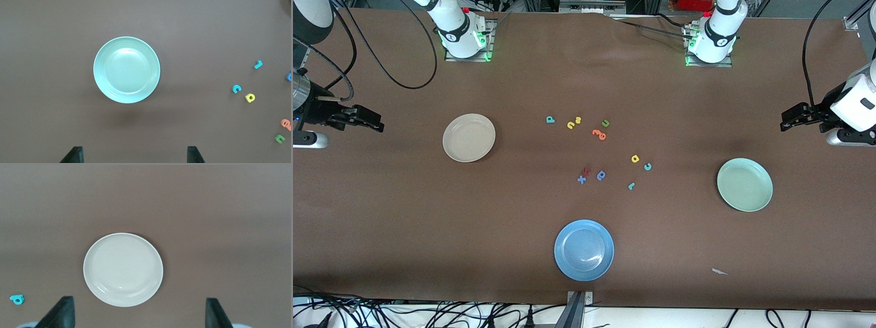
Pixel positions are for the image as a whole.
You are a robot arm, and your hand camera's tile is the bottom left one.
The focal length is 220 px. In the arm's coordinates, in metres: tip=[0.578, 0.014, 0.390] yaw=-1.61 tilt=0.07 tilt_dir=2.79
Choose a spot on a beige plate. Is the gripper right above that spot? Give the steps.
Beige plate: pixel (123, 269)
Going straight down, the gripper lands at: (154, 217)
Error right in the picture ≈ -0.081 m
Error up in the picture ≈ -0.135 m
Picture right, in the arm's axes = (cos(yaw), sin(yaw)) = (cos(-1.61), sin(-1.61)) = (-0.039, -0.999)
Picture up, in the arm's axes = (-sin(yaw), cos(yaw)) = (0.999, -0.039)
Move = error right * picture right + error up * picture up = -0.081 * (-0.039, -0.999) + (-0.135) * (0.999, -0.039) = (-0.132, 0.086) m
Target = tip + move = (0.578, 0.014) + (-0.132, 0.086) = (0.446, 0.100) m
Length of the move = sqrt((-0.132)^2 + 0.086^2) = 0.158 m
Lined up (within 0.02 m)? 0.158 >= 0.02, so no
